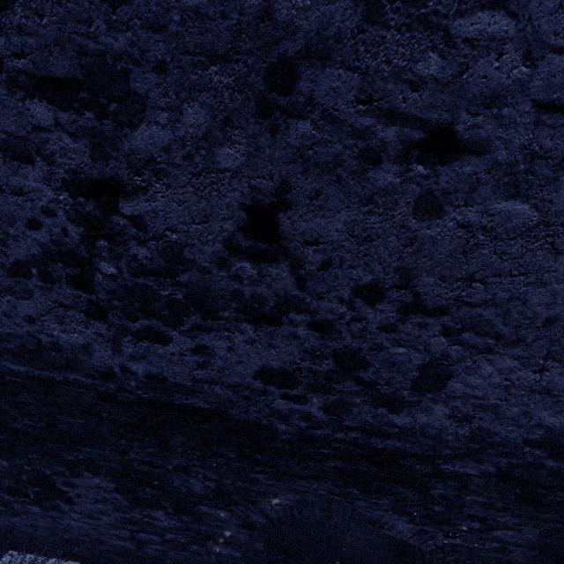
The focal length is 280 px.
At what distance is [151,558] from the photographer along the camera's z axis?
9.10 ft

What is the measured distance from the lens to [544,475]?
199cm

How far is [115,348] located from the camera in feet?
6.45

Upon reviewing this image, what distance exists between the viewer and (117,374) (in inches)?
80.0

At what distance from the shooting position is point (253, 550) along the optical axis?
258 centimetres

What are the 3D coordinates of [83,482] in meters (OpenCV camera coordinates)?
(-1.75, 1.76, 2.48)

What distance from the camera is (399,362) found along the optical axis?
179 centimetres

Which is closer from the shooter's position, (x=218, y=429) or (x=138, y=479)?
(x=218, y=429)

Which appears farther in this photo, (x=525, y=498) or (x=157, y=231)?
(x=525, y=498)

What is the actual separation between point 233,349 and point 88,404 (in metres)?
1.29

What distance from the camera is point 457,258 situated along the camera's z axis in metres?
1.54

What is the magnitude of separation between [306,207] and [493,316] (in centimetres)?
126

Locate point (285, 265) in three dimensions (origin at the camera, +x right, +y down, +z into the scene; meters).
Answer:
(0.02, -0.10, 1.65)

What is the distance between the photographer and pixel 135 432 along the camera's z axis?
2.21 metres

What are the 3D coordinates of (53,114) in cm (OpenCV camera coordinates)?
(-124, -91, 153)

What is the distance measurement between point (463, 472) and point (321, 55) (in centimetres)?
279

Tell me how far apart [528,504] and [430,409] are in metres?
1.17

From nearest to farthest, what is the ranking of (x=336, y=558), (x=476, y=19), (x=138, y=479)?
(x=476, y=19) < (x=138, y=479) < (x=336, y=558)

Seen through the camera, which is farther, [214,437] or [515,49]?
[214,437]

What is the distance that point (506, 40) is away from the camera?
1.22 meters

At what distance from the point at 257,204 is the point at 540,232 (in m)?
1.48

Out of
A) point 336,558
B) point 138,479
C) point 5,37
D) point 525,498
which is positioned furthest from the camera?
point 336,558

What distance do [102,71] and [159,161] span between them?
50 centimetres
